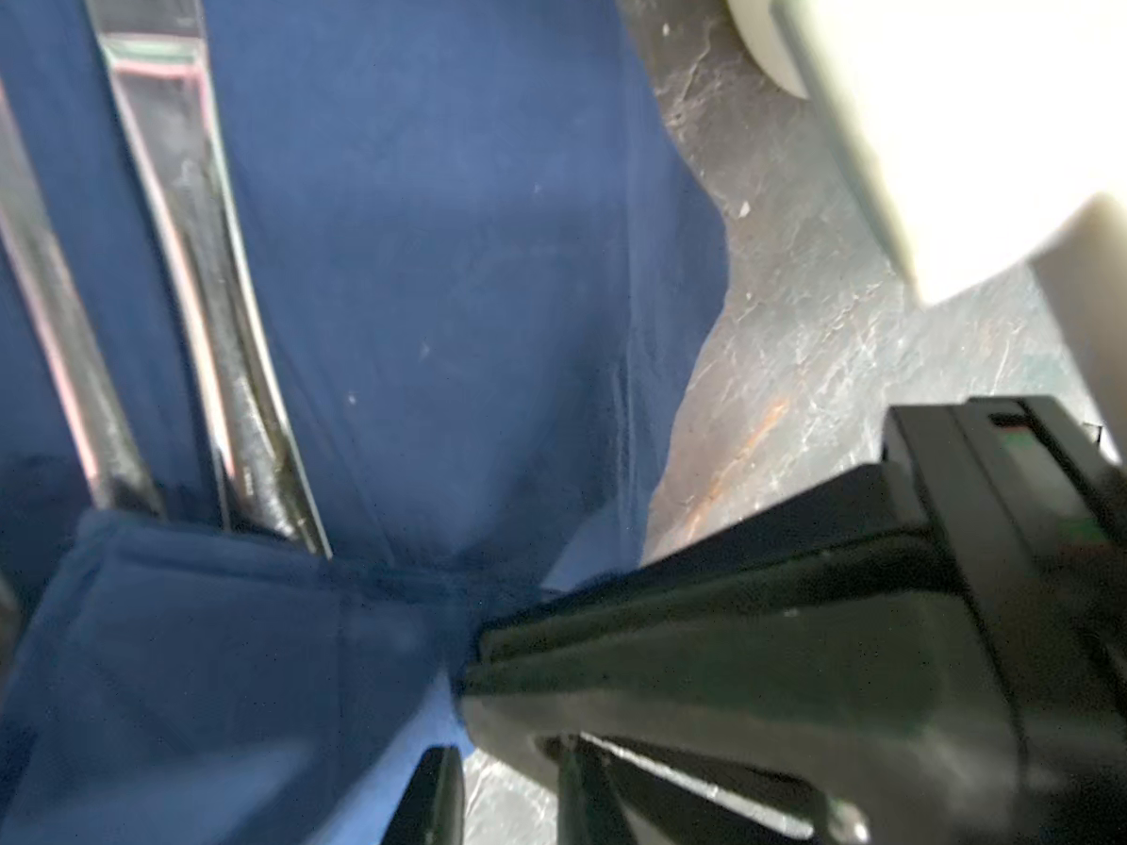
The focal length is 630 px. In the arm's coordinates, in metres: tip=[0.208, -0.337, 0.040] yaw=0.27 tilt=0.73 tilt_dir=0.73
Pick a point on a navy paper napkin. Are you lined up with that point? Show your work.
Navy paper napkin: pixel (422, 219)
Where the gripper would land, going straight down: (421, 717)
Offset right in the image ≈ 0.003 m
Offset up in the image ≈ 0.079 m
Image right, in the arm's axes = (cos(yaw), sin(yaw)) = (cos(0.27), sin(0.27)) = (0.964, 0.267)
Image up, in the arm's axes = (-sin(yaw), cos(yaw)) = (-0.267, 0.964)
Move = offset right × image right + offset up × image up = 0.003 × (0.964, 0.267) + 0.079 × (-0.267, 0.964) = (-0.018, 0.077) m
New position = tip + move = (0.208, -0.337) + (-0.018, 0.077) = (0.190, -0.260) m
Length of the move = √((-0.018)² + 0.077²) = 0.079 m
Lined up (within 0.02 m)? 0.079 ≥ 0.02, so no
